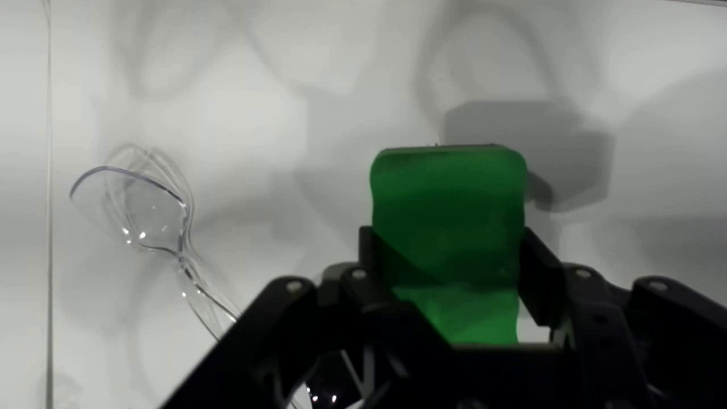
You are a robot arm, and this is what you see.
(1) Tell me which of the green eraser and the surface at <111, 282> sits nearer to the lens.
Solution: the green eraser
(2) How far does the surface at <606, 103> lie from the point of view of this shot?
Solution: 193 mm
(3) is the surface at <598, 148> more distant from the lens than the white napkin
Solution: no white napkin in this image
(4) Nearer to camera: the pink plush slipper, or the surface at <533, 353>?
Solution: no pink plush slipper in view
